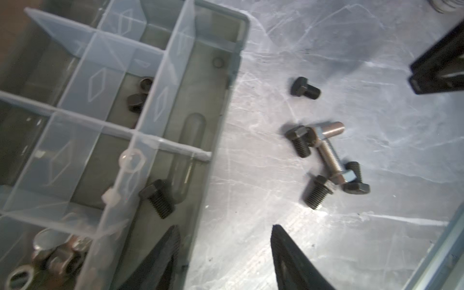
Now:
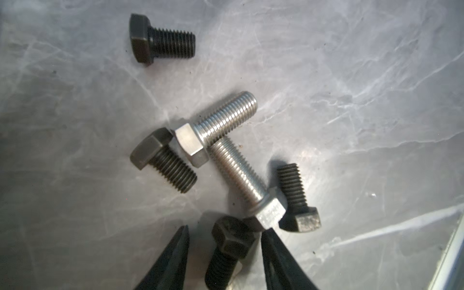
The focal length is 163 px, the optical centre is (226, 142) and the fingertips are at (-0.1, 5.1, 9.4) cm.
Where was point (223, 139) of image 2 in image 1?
[326, 139]
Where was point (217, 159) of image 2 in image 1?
[320, 148]
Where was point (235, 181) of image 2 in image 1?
[330, 159]
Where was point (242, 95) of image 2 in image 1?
[338, 123]
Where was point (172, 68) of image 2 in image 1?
[303, 101]
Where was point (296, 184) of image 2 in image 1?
[357, 170]
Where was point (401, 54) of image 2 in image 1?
[418, 130]
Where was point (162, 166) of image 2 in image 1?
[298, 142]
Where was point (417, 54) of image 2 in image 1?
[427, 132]
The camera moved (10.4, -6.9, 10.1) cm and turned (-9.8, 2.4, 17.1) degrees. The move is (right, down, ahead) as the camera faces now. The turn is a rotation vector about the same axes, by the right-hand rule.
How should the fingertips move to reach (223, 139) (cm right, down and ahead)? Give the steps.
Match in image 1: (326, 139)
Lens distortion: small
With the camera's turn undone = (326, 139) rotated by (9.8, -2.4, -17.1) degrees = (311, 83)
Disparity in x = 311 - 223 = 88 px
Pixels from centre = 311 - 226 = 85 px
Depth = (focal length · move right - pixels from centre · move ahead) / disparity = (163 · 10.4 - 85 · 10.1) / 88 = (1695.2 - 858.5) / 88 = 836.7 / 88 = 9.5 cm
Right of the camera = (x - centre x) · depth / focal length = (223 - 226) · 9.5 / 163 = -0.2 cm
Down from the camera = (y - centre y) · depth / focal length = (139 - 142) · 9.5 / 163 = -0.2 cm
From the fingertips = (right, down, depth) - fingertips = (-0.2, -0.2, 9.5) - (-0.1, 5.1, 9.4) = (-0.1, -5.3, 0.1) cm
Would the fingertips close on that exact spot? no
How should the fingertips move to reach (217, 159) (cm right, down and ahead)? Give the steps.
Match in image 1: (320, 148)
Lens distortion: small
With the camera's turn undone = (320, 148) rotated by (9.8, -2.4, -17.1) degrees = (307, 94)
Disparity in x = 307 - 217 = 90 px
Pixels from centre = 307 - 226 = 81 px
Depth = (focal length · move right - pixels from centre · move ahead) / disparity = (163 · 10.4 - 81 · 10.1) / 90 = (1695.2 - 818.1) / 90 = 877.1 / 90 = 9.7 cm
Right of the camera = (x - centre x) · depth / focal length = (217 - 226) · 9.7 / 163 = -0.5 cm
Down from the camera = (y - centre y) · depth / focal length = (159 - 142) · 9.7 / 163 = 1.0 cm
From the fingertips = (right, down, depth) - fingertips = (-0.5, 1.0, 9.7) - (-0.1, 5.1, 9.4) = (-0.4, -4.1, 0.3) cm
Would the fingertips close on that exact spot? no
